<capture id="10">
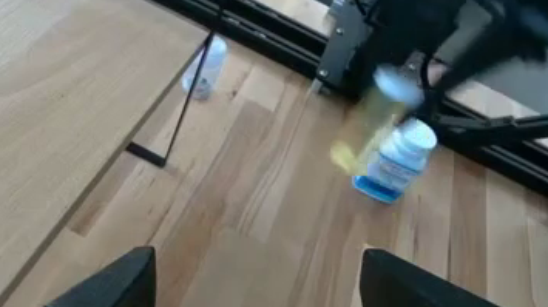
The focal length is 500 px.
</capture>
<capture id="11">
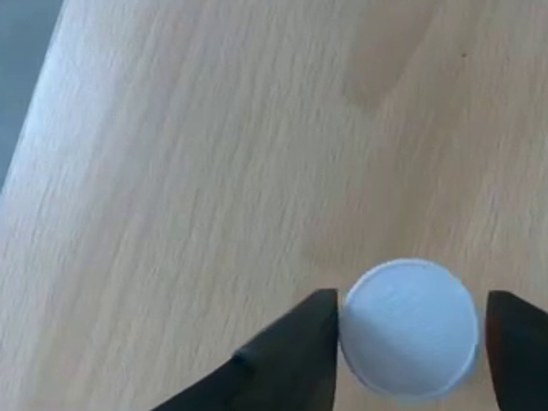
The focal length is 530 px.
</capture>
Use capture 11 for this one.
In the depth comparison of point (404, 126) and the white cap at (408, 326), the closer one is the white cap at (408, 326).
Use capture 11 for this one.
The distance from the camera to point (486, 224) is 15 cm.
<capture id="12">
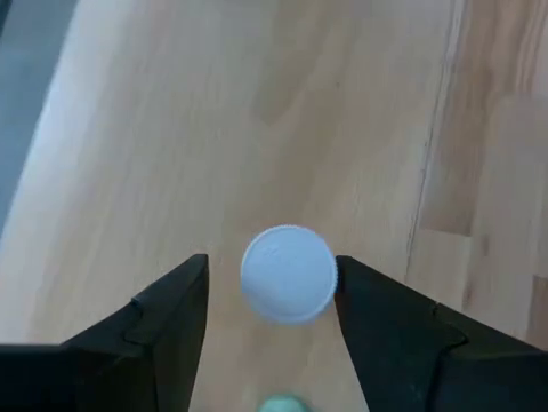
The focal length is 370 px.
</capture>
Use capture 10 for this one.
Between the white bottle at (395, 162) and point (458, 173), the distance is 15 cm.
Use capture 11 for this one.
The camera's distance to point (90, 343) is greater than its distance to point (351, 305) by 9 cm.
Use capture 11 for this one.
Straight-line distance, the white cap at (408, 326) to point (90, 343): 13 cm.
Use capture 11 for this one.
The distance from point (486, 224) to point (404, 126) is 4 cm.
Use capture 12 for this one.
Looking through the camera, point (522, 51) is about 31 cm away.
